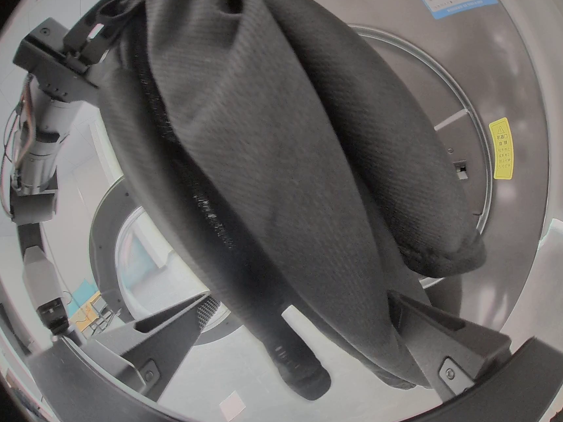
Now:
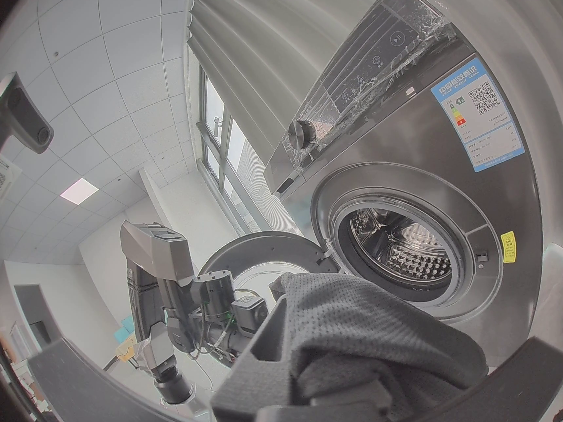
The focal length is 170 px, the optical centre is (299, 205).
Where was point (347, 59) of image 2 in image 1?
out of view
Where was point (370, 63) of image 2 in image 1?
out of view
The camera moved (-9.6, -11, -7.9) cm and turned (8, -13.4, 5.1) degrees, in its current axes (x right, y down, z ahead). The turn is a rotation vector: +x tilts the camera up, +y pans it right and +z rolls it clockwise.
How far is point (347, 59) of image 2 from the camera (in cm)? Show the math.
Match in image 1: out of view, so can't triangulate
Depth by eye ≈ 18.3 cm
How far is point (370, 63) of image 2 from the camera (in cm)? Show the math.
Match in image 1: out of view, so can't triangulate
Depth by eye ≈ 16.2 cm
